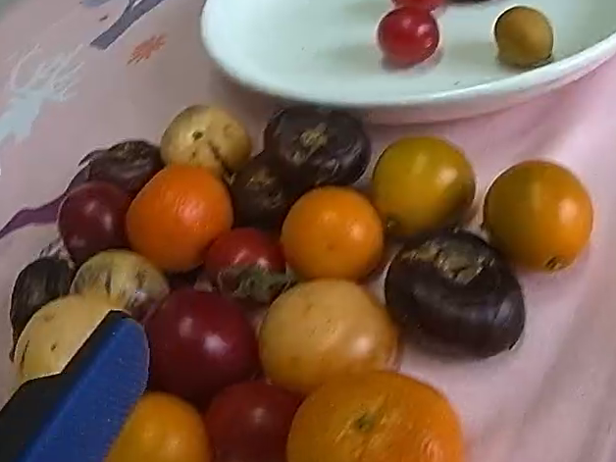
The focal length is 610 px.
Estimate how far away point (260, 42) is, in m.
0.331
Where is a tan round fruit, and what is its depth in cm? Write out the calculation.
Position in the image: (324, 329)
Edge pixels: (260, 352), (386, 312)
Apparent size = √((386 - 260)² + (352 - 312)²) = 132 px
Physical size ≈ 4.0 cm
Depth = focal length × physical size / apparent size = 610 × 4.0 / 132 = 18.5 cm
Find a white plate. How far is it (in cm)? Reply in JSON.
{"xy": [290, 19], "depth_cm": 35.5}
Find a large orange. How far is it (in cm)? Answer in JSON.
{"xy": [378, 439], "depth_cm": 13.3}
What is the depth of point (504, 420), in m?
0.163
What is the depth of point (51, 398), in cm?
7.7
